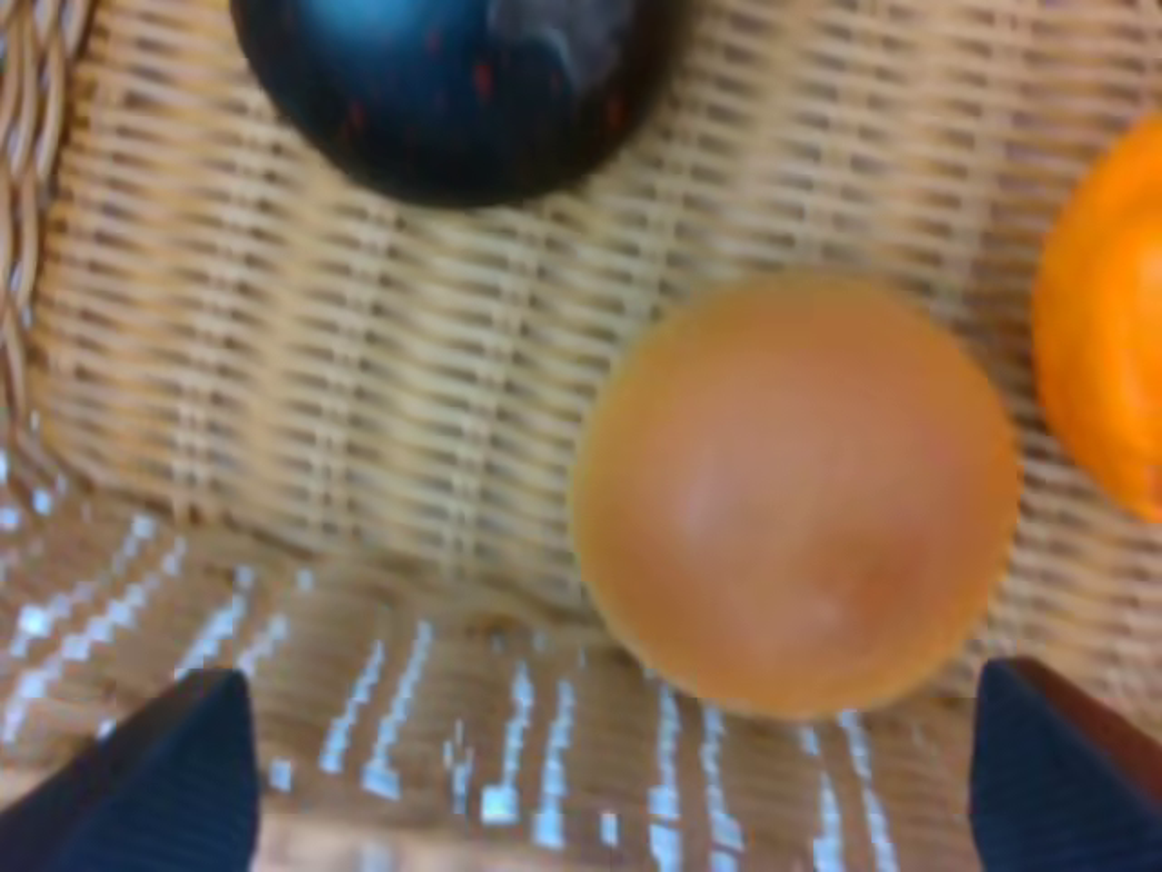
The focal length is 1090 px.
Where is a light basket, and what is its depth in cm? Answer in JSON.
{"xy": [275, 364], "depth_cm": 19.6}
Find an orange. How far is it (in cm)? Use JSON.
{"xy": [1108, 347], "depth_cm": 14.7}
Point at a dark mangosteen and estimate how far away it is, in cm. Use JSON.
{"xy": [456, 93], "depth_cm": 13.7}
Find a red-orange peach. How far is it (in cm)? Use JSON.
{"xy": [799, 493], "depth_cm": 14.8}
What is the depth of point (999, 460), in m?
0.154
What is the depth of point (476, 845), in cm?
14.4
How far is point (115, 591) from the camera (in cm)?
17.9
